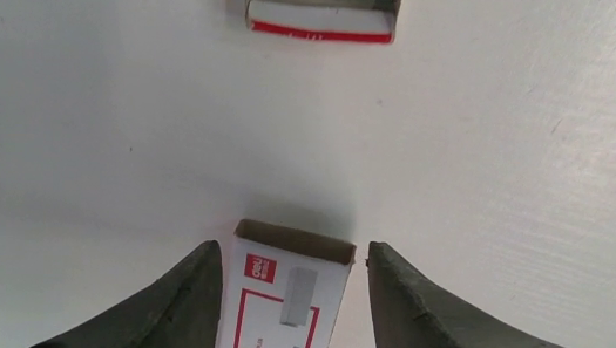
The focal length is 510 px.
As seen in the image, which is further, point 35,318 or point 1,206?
point 35,318

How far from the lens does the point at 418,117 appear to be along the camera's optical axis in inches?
5.72

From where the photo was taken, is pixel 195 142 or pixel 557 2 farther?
pixel 195 142

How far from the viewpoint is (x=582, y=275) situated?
0.16m

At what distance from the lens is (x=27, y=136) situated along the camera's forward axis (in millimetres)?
165

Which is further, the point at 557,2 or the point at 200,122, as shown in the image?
the point at 200,122

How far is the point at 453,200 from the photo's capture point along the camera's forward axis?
0.16 meters

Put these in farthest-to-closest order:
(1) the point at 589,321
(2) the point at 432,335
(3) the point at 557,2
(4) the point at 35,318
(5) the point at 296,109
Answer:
(4) the point at 35,318 → (1) the point at 589,321 → (5) the point at 296,109 → (3) the point at 557,2 → (2) the point at 432,335

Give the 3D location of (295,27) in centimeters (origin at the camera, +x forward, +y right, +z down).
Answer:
(13.0, -0.3, -3.7)

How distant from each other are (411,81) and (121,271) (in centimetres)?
12.5

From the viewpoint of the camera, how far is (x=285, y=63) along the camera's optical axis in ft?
0.47

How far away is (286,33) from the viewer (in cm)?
13.1

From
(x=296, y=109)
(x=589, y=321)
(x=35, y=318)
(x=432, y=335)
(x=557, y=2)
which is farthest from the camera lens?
(x=35, y=318)

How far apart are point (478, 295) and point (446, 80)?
7.7cm

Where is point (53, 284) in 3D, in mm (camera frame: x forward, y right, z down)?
(195, -100, 43)

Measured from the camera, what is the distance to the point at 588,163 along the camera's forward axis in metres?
0.14

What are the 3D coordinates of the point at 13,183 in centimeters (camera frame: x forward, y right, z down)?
(17.4, -10.3, 0.3)

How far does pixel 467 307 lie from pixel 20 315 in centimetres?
18.9

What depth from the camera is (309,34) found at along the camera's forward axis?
13.0 cm

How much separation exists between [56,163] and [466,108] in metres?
0.13

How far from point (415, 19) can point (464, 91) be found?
24mm

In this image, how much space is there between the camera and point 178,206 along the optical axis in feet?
0.56

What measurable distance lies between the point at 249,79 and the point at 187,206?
5.1cm
